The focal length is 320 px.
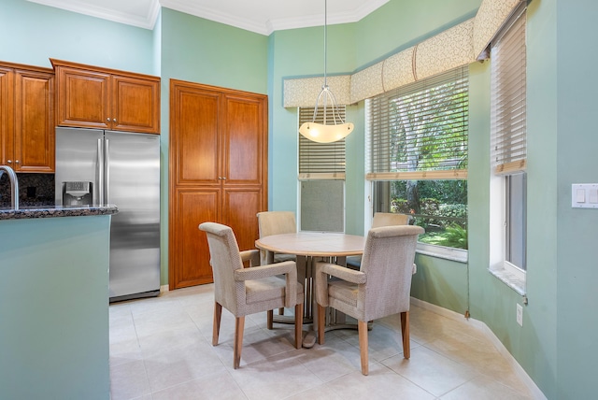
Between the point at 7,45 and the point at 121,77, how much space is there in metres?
1.28

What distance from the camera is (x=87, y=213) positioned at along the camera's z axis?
1481 millimetres

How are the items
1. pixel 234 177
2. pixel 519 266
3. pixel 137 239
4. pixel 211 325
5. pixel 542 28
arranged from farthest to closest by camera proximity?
1. pixel 234 177
2. pixel 137 239
3. pixel 211 325
4. pixel 519 266
5. pixel 542 28

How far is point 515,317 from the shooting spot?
2.06 metres

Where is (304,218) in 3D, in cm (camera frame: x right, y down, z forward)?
(7, 24, 421)

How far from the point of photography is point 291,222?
349 cm

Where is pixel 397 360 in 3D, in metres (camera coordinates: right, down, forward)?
(0.67, 1.08, 2.18)

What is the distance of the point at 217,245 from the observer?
7.09 feet

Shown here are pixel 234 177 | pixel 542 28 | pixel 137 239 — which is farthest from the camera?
pixel 234 177

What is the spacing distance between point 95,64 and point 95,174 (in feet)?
4.92

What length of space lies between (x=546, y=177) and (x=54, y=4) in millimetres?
4821

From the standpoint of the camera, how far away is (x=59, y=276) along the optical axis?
4.80ft

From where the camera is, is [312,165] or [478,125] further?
[312,165]

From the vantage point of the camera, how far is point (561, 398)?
1568mm

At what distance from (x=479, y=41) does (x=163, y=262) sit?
11.9 ft

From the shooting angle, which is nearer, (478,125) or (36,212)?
(36,212)

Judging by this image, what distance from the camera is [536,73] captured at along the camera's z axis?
5.90ft

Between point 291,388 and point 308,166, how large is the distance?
107 inches

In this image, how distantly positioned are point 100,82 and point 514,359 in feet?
13.7

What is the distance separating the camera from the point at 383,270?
2.04m

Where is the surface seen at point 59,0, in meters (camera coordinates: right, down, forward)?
(-2.62, -2.18, 3.52)

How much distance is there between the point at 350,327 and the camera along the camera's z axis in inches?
104
